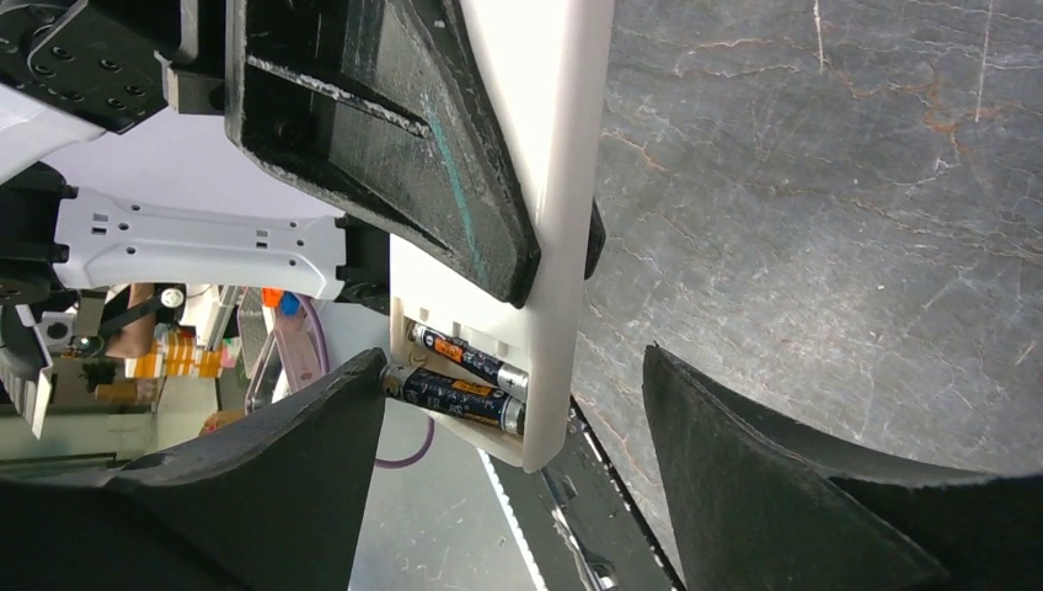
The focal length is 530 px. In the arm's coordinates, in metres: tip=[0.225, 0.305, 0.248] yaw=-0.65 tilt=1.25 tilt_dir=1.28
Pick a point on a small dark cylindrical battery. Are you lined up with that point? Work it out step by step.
Small dark cylindrical battery: pixel (490, 368)
Going straight down, the gripper lands at: (513, 358)
Error right in the image ≈ 0.014 m, after correcting for the viewing angle (in raw pixels, the point is left of the landing spot)
Error up in the image ≈ -0.004 m
Image right, in the arm's axes = (cos(yaw), sin(yaw)) = (cos(-0.65), sin(-0.65)) = (0.796, -0.605)
Image up, in the arm's axes = (-sin(yaw), cos(yaw)) = (0.605, 0.796)
Move = error right × image right + error up × image up = 0.014 × (0.796, -0.605) + (-0.004) × (0.605, 0.796) = (0.009, -0.012) m
Target = tip + move = (0.225, 0.305) + (0.009, -0.012) = (0.234, 0.293) m
Length of the move = √(0.009² + (-0.012)²) = 0.015 m
Lined up (within 0.02 m)? 0.015 < 0.02, so yes
